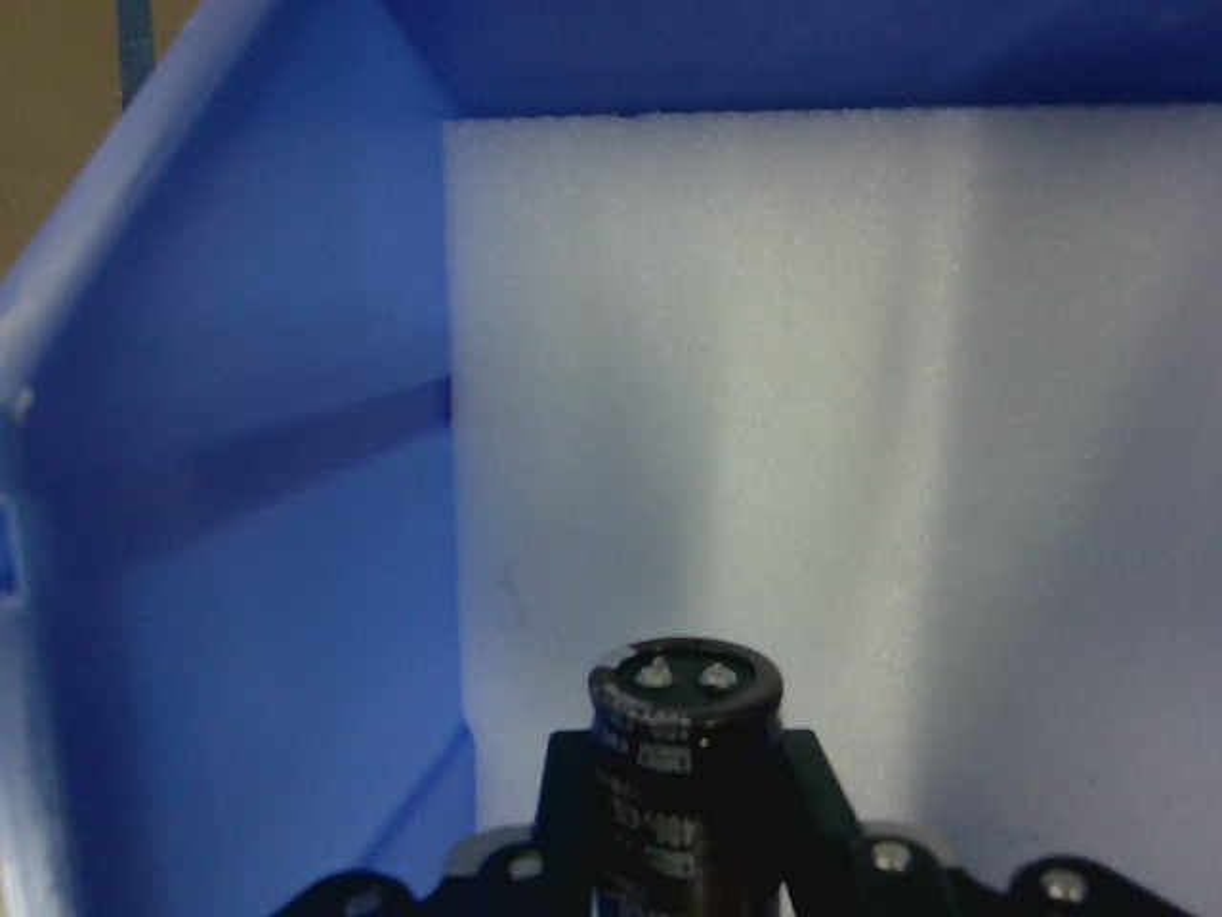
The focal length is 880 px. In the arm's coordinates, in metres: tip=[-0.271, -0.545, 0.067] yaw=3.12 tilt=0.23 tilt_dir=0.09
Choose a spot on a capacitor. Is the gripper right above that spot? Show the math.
Capacitor: at (684, 705)
Spot straight below the gripper: (682, 784)
Offset right in the image: about 0.004 m
Offset up in the image: about 0.023 m
Image right, in the arm's axes = (cos(yaw), sin(yaw)) = (cos(3.12), sin(3.12)) = (-1.000, 0.022)
Image up, in the arm's axes = (-sin(yaw), cos(yaw)) = (-0.022, -1.000)
Move = offset right * image right + offset up * image up = 0.004 * (-1.000, 0.022) + 0.023 * (-0.022, -1.000) = (-0.005, -0.023) m
Target = tip + move = (-0.271, -0.545) + (-0.005, -0.023) = (-0.276, -0.568) m
Length of the move = sqrt((-0.005)^2 + (-0.023)^2) = 0.024 m
Lined up (within 0.02 m)? 0.024 >= 0.02, so no
